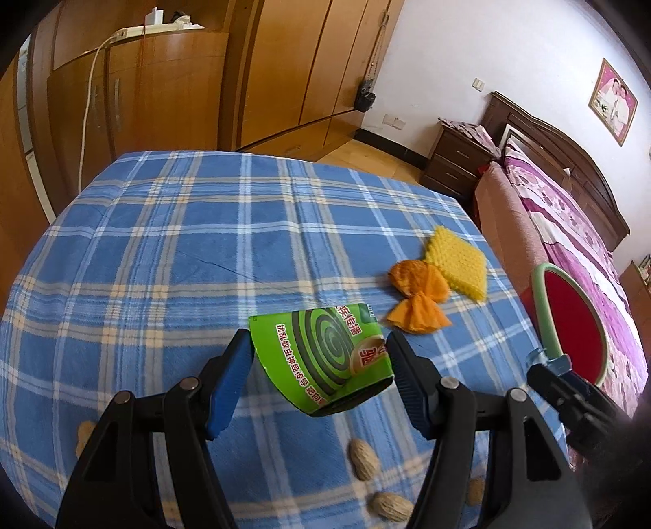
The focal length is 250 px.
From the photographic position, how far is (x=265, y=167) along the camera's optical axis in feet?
0.966

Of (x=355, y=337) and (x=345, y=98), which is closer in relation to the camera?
(x=355, y=337)

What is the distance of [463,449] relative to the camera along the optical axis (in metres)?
0.042

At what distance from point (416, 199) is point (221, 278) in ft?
0.968

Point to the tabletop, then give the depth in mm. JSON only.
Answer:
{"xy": [183, 252], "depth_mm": 183}

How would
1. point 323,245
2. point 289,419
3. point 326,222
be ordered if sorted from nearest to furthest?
point 289,419, point 323,245, point 326,222

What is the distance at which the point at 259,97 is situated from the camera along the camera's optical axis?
25.52 inches

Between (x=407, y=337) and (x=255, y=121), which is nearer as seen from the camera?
(x=407, y=337)

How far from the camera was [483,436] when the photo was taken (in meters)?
0.136

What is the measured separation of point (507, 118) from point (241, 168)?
213.7 cm

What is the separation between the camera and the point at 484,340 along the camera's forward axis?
0.201 m

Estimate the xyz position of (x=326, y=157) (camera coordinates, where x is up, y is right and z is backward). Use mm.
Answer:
(777, 31, -1621)

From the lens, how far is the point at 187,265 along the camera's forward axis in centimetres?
17.7

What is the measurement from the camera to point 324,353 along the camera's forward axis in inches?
4.25

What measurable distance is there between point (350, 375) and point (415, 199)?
31.2cm

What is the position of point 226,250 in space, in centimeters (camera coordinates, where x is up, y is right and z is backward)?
(1.6, -7.9, -19.6)

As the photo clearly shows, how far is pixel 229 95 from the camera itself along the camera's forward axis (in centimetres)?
57.7

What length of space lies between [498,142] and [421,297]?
203.6cm
